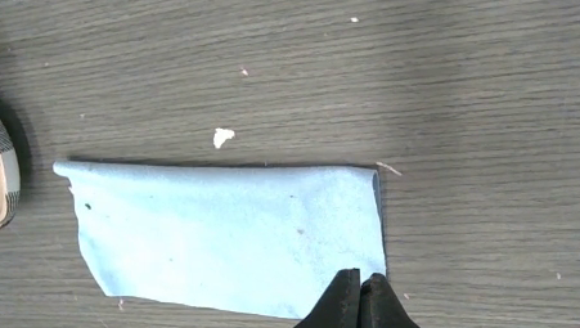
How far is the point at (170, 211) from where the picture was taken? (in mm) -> 236 millimetres.
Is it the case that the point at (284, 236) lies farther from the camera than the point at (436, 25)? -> Yes.
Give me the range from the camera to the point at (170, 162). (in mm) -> 231 millimetres.
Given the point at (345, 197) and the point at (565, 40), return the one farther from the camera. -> The point at (345, 197).
